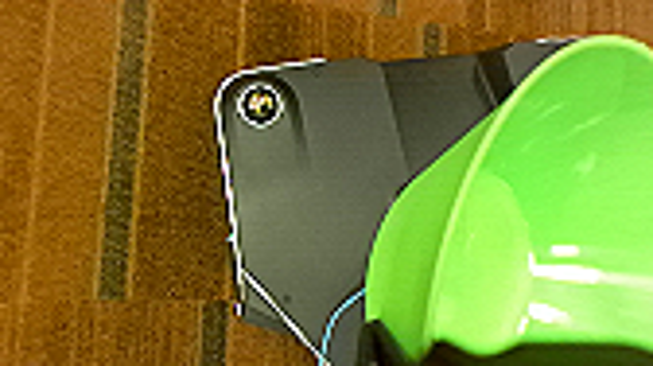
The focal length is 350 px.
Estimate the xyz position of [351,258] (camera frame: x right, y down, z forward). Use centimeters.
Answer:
(3.1, 9.2, 42.6)

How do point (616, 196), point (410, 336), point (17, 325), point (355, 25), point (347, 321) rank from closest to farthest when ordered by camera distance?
point (410, 336), point (616, 196), point (347, 321), point (17, 325), point (355, 25)

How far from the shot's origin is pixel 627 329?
165 mm

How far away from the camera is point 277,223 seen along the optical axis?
0.426 m

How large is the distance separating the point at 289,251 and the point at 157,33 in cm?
55.3

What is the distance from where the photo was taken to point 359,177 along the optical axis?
44.9 cm

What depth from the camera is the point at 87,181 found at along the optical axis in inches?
25.93

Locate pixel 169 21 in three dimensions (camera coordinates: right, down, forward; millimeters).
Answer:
(-314, -324, 705)

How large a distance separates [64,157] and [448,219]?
0.763 m

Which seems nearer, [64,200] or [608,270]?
[608,270]

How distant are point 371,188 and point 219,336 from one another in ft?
1.512

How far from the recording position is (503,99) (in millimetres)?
511

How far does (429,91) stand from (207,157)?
0.435 metres

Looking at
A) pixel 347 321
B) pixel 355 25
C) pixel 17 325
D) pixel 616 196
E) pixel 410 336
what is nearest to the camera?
pixel 410 336

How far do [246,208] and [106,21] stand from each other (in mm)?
542

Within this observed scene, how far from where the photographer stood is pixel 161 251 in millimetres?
673

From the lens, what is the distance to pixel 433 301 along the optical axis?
9.7cm

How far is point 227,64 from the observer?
2.365 feet

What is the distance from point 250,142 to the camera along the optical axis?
44.0 centimetres

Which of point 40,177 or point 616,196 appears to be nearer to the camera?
point 616,196

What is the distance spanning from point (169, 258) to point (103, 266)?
0.116 meters

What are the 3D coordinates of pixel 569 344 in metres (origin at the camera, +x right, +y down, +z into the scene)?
(0.046, 0.031, 0.067)

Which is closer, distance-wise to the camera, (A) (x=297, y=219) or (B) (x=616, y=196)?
(B) (x=616, y=196)
